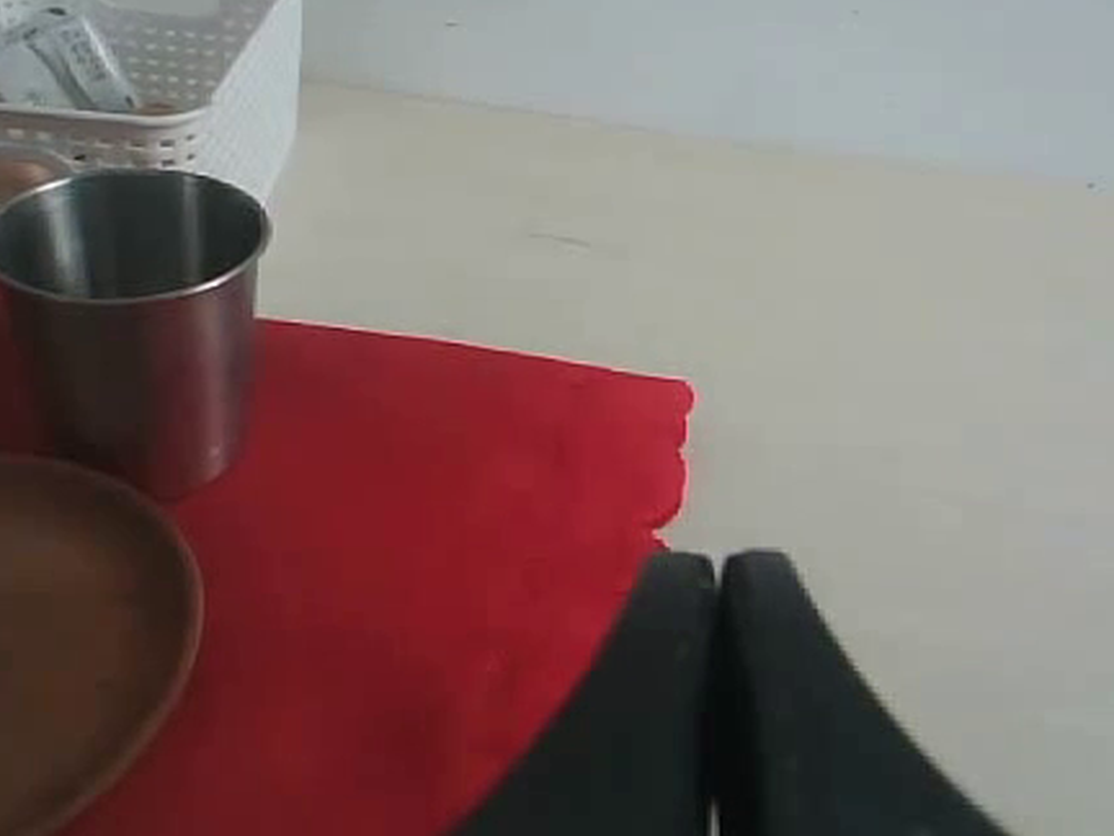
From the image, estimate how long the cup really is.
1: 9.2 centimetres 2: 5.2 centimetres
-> 1
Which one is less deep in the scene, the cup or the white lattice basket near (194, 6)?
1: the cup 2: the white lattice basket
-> 1
